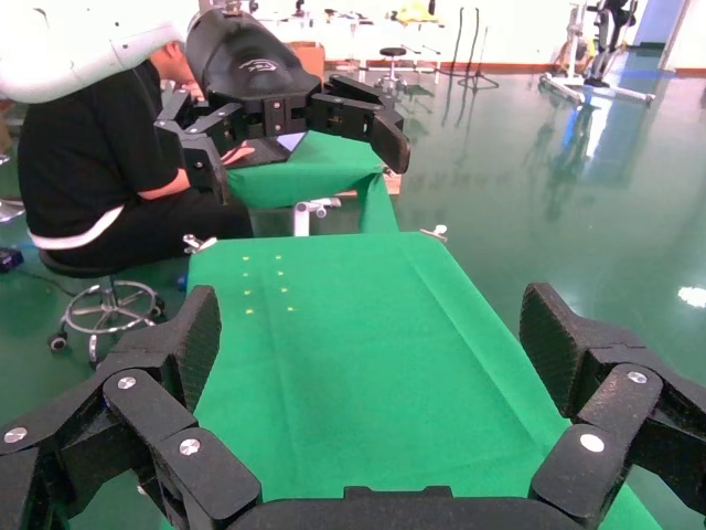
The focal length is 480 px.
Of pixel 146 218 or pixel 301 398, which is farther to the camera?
pixel 146 218

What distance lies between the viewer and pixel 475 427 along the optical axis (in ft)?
2.23

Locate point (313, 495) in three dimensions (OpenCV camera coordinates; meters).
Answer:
(-0.048, 0.283, 0.585)

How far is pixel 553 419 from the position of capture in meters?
0.69

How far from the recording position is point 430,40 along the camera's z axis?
5.32 meters

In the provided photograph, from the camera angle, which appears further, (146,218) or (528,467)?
(146,218)

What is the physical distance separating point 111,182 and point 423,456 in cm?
109.1

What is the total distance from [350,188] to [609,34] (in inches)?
185.94

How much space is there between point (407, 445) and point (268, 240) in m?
0.63

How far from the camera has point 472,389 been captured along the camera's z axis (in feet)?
2.43

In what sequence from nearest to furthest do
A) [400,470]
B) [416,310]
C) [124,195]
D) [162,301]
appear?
1. [400,470]
2. [416,310]
3. [124,195]
4. [162,301]

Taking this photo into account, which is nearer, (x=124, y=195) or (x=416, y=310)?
(x=416, y=310)

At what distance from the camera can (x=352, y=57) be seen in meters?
5.14

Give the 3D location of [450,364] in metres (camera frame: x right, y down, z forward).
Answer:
(0.159, 0.163, 0.788)

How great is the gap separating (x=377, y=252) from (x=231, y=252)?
330 mm

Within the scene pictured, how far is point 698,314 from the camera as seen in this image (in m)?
2.06

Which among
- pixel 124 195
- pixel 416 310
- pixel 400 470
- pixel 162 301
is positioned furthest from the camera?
pixel 162 301

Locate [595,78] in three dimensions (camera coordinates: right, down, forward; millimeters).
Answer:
(2562, -1971, 5152)

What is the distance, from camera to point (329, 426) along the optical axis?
67.6 cm

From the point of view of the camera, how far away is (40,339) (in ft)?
5.47

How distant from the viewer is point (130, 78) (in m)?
1.19

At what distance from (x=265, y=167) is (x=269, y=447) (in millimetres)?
1083

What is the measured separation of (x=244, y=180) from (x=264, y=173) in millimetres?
66
